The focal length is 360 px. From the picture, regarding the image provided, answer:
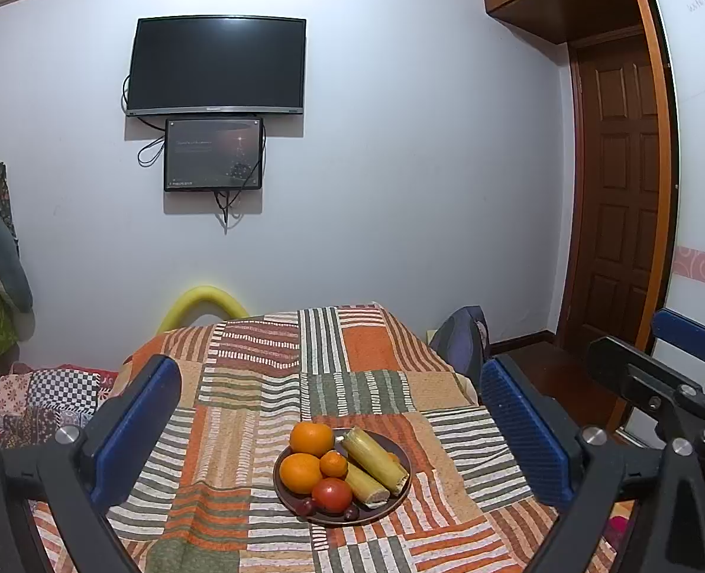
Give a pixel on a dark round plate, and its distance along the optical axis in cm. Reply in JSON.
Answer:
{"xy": [382, 513], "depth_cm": 39.2}

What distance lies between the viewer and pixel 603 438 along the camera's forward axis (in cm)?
6.9

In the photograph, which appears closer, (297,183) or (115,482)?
(115,482)

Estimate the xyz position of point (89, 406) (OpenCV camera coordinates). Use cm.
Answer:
(-67.3, 33.2, 72.9)

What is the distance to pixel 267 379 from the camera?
68.4 cm

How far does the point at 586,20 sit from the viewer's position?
4.210ft

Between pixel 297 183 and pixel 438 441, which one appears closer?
pixel 438 441

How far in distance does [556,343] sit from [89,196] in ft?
9.047

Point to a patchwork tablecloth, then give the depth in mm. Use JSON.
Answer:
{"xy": [272, 405], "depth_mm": 628}

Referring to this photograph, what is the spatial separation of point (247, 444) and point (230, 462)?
0.045 meters

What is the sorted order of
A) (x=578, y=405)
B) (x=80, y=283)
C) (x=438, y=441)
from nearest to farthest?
1. (x=438, y=441)
2. (x=80, y=283)
3. (x=578, y=405)

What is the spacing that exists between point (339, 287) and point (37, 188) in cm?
144.4

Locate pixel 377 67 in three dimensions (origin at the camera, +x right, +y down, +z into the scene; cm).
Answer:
(12.3, -98.3, 142.6)

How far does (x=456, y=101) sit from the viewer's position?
159.7 centimetres

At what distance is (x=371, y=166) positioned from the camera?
1.543 meters

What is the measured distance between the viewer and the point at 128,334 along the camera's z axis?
1370 mm

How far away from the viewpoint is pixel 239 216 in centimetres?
141.1

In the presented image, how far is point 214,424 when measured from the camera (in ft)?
1.833

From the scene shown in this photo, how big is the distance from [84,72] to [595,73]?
8.864 ft
